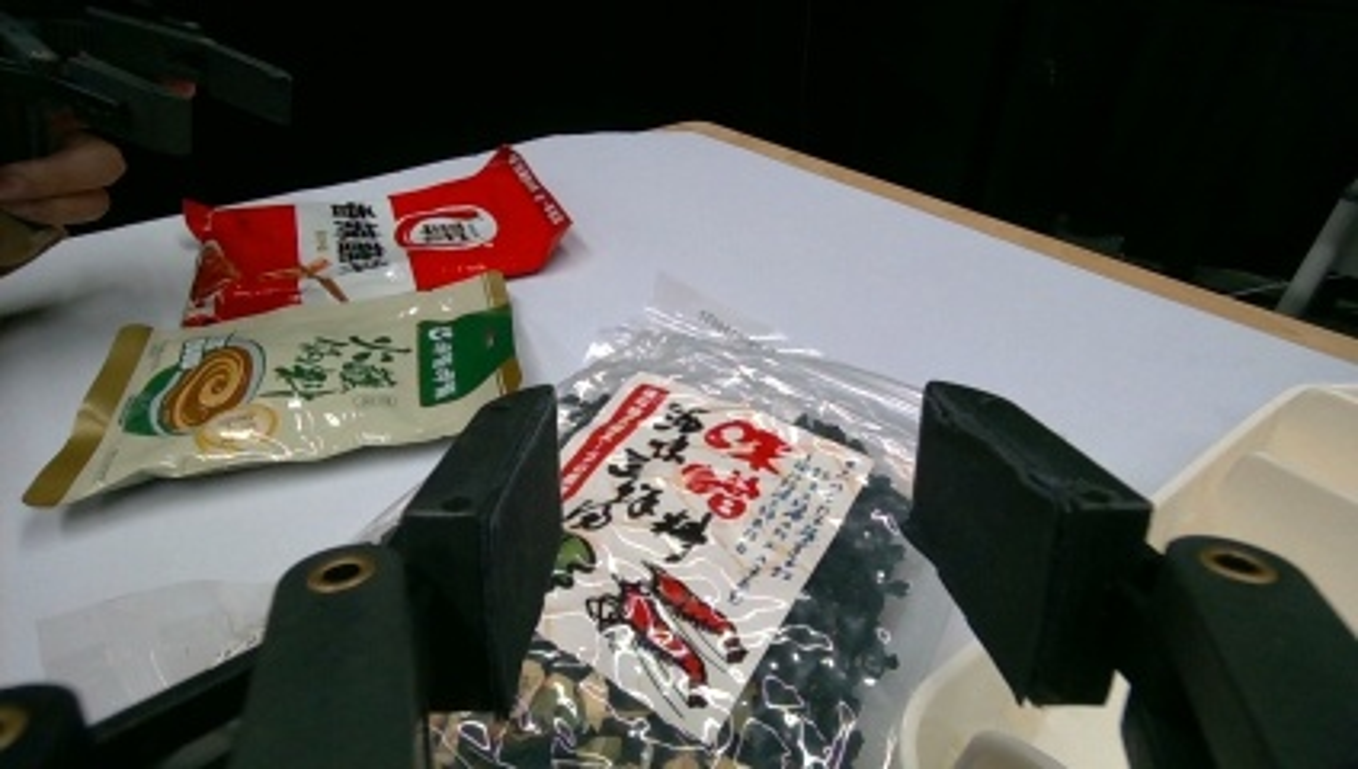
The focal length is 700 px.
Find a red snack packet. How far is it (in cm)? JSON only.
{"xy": [289, 254], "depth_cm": 40.2}
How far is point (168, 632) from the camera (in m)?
0.213
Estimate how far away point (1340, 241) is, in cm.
127.9
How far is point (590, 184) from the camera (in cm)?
52.8
